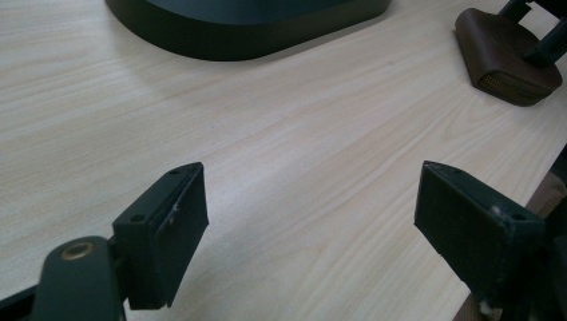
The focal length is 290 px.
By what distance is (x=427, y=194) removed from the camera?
0.298 feet

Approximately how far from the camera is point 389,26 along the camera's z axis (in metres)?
0.289

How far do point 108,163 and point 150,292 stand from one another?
0.326 feet

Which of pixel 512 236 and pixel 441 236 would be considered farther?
pixel 441 236

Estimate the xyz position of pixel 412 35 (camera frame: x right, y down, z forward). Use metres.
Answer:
(0.130, -0.127, 0.291)

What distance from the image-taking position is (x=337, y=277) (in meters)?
0.146

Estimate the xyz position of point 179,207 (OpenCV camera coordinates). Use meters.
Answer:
(-0.028, 0.013, 0.078)

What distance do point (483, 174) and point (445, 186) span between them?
167mm

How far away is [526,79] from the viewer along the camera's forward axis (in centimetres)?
25.5

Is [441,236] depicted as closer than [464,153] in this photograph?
Yes

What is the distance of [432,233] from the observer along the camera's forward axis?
3.49 inches

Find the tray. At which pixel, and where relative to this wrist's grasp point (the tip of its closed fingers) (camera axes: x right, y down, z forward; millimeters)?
[228, 34], offset (-45, -87, 69)

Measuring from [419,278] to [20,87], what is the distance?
0.774 ft

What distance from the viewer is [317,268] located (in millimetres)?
146

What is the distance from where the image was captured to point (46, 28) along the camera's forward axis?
0.571 feet

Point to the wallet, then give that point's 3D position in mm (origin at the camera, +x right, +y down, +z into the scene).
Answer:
[504,56], at (202, -95, 263)

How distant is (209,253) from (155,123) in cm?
7.9

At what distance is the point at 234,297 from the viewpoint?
5.08 inches

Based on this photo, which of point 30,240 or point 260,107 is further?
point 260,107
